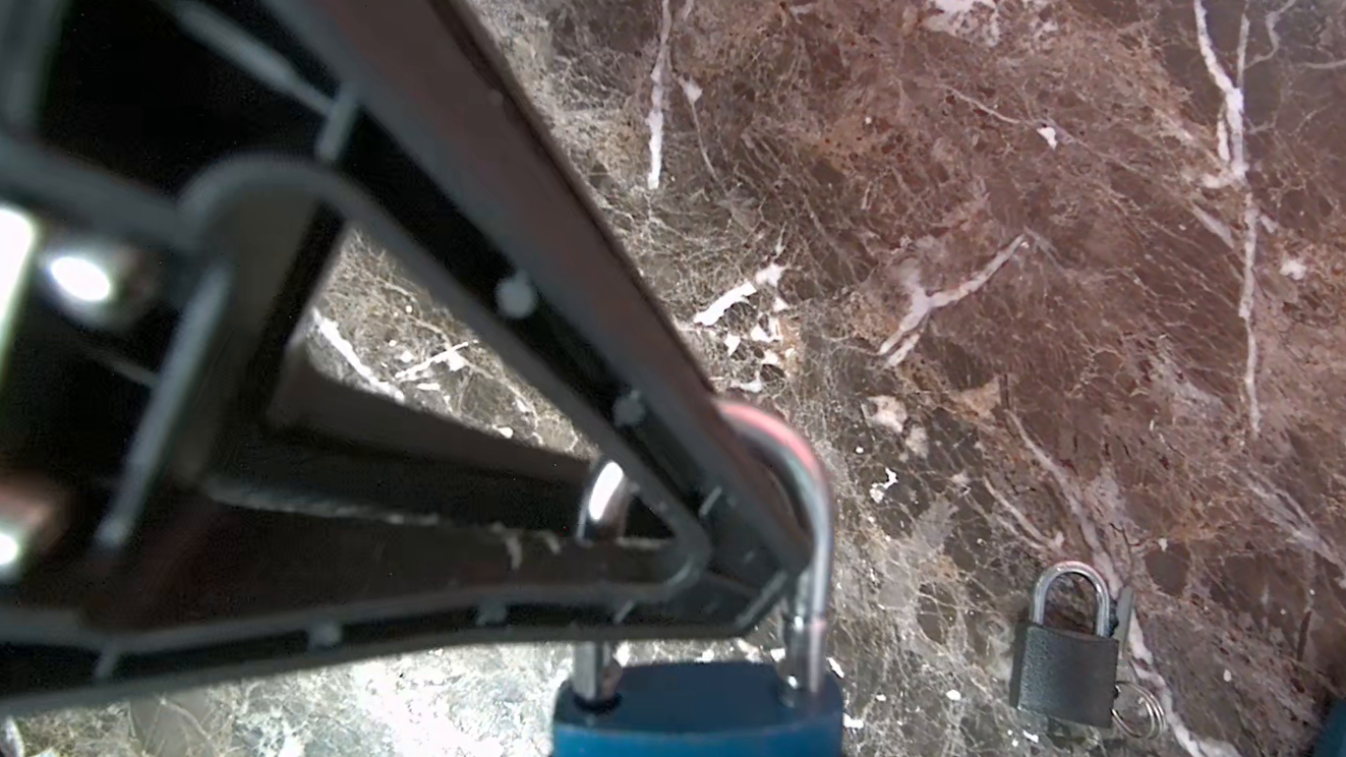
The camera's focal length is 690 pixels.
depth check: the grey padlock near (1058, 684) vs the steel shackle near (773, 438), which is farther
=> the grey padlock
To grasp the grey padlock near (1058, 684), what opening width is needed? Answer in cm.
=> about 3.3 cm
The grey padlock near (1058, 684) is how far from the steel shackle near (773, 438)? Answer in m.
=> about 0.208 m
